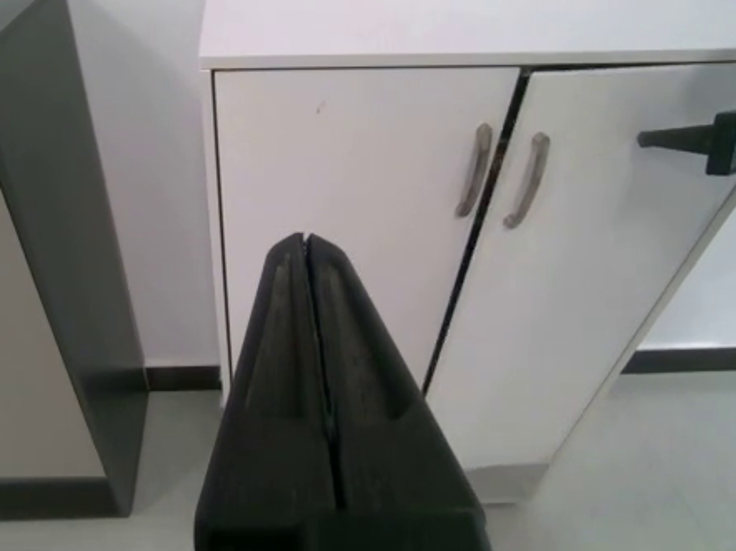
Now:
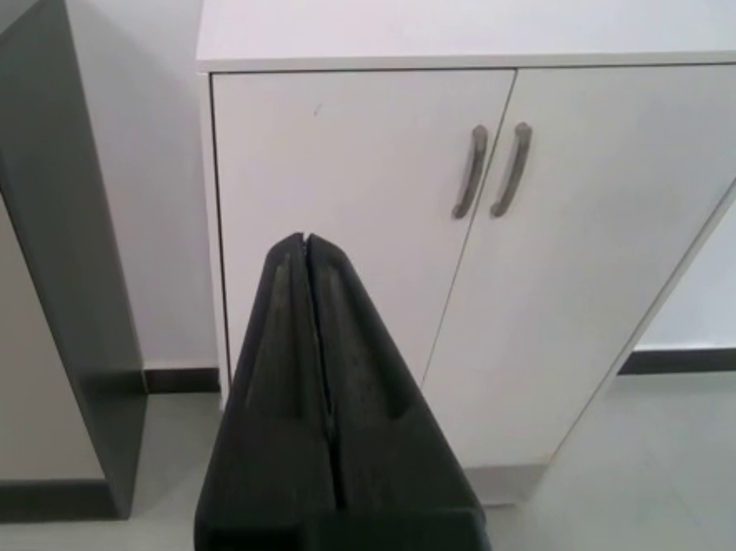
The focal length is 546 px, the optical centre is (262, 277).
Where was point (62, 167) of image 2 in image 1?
[63, 164]
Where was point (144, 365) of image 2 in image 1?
[145, 362]
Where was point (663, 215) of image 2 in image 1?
[668, 215]
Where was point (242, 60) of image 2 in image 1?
[244, 58]
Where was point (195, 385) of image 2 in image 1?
[197, 383]
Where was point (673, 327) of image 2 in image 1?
[675, 326]
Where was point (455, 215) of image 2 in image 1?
[458, 213]
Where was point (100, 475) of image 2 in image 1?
[101, 472]
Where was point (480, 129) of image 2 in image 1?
[484, 127]
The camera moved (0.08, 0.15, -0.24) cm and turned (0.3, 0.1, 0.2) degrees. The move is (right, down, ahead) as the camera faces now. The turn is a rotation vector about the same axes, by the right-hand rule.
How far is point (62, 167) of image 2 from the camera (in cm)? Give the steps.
Same point in image 1: (63, 164)
Lens distortion: small
Corrected for the turn = (63, 164) rotated by (-0.3, -0.1, -0.2) degrees = (62, 168)
Parallax in y = 168 - 167 = 1 px, too small to triangulate
Depth by eye ~ 58.9 cm
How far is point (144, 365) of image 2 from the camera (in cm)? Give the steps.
Same point in image 1: (145, 362)
Lens distortion: small
Corrected for the turn = (145, 362) rotated by (-0.3, -0.1, -0.2) degrees = (144, 365)
Parallax in x = 144 - 144 = 0 px, too small to triangulate
Depth by eye ~ 99.5 cm
